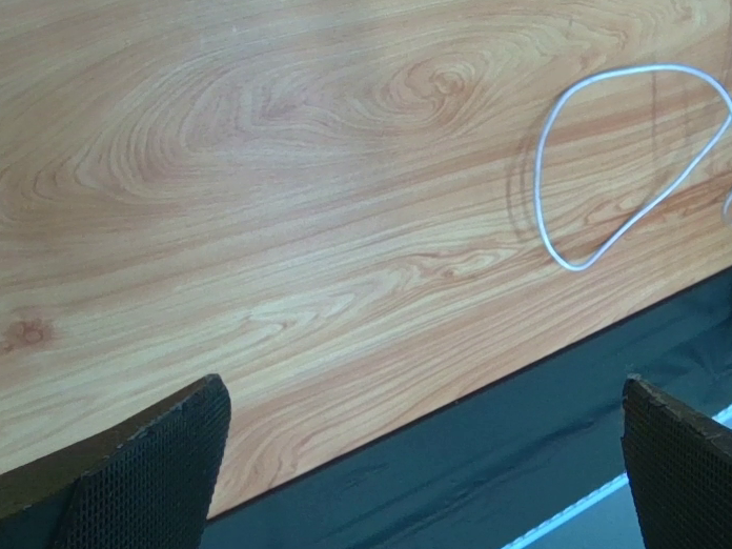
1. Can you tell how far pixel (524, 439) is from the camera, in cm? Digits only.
40
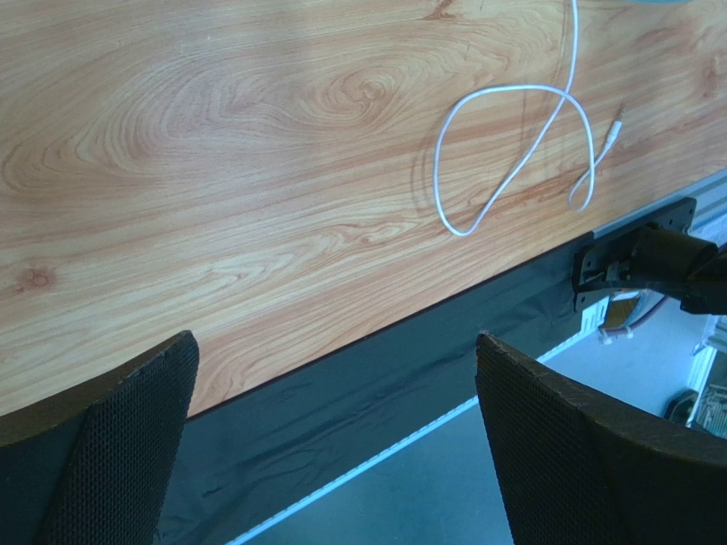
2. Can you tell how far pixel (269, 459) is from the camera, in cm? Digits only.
34
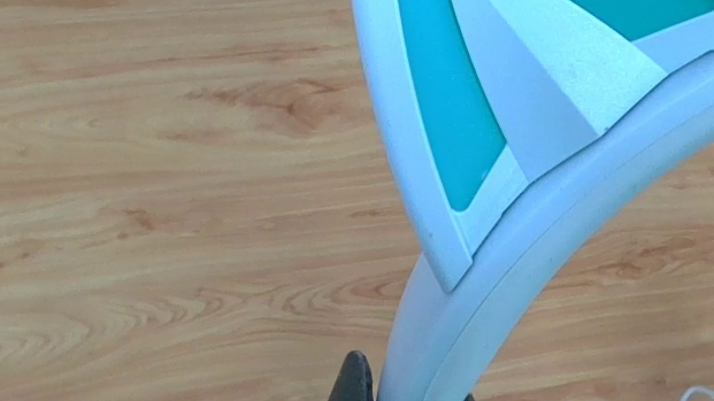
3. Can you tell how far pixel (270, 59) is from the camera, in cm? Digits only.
69
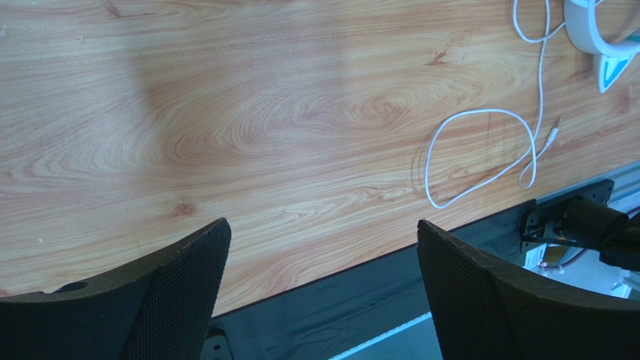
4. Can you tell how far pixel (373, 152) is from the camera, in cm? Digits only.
31
